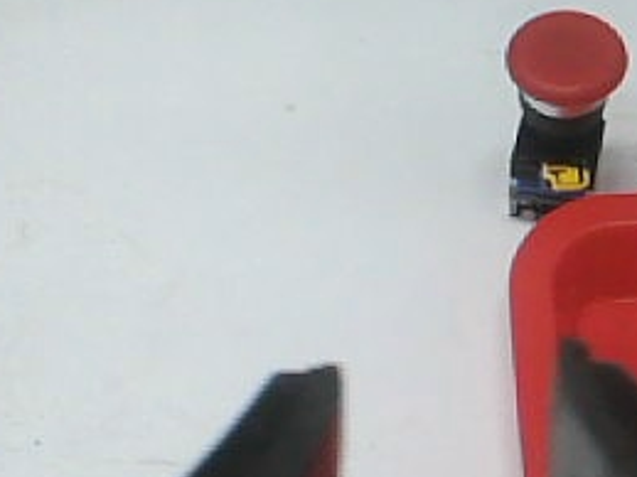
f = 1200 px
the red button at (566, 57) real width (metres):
0.037
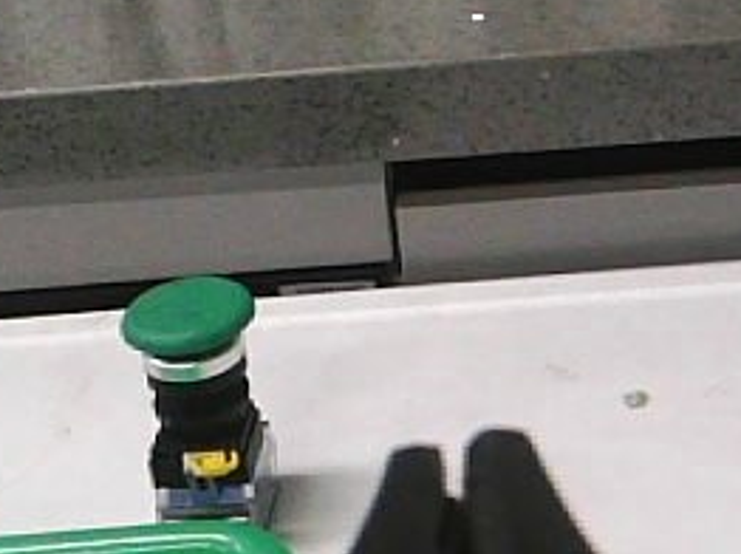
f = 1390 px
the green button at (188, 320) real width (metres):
0.036
